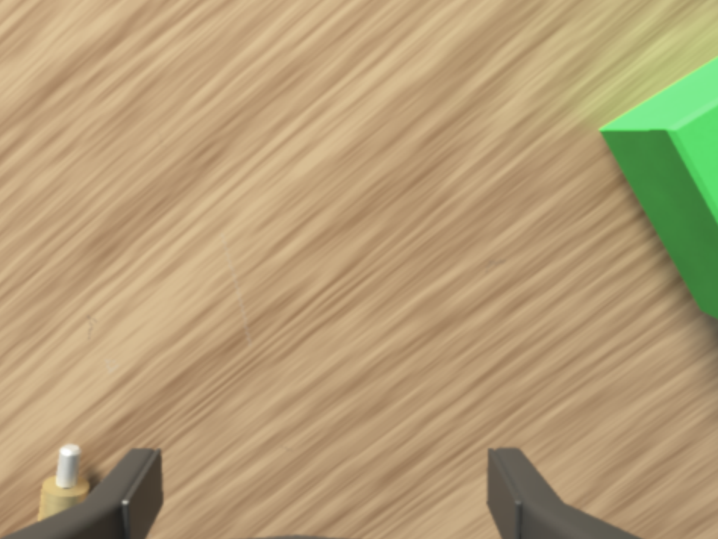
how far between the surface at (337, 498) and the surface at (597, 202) 106mm.
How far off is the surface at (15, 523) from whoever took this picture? 205mm.
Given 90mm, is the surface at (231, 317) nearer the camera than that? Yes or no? No.
